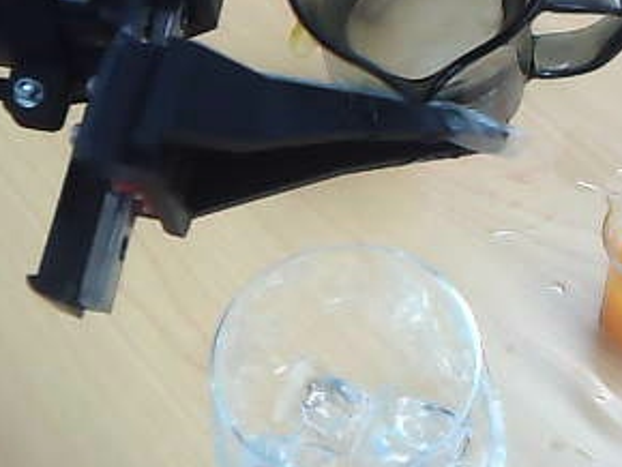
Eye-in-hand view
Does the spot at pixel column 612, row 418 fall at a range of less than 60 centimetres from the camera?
yes

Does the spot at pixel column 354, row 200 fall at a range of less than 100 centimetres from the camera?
yes

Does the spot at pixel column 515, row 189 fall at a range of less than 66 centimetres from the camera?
yes

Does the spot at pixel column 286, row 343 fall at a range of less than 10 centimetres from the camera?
no

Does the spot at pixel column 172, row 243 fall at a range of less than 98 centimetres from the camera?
yes

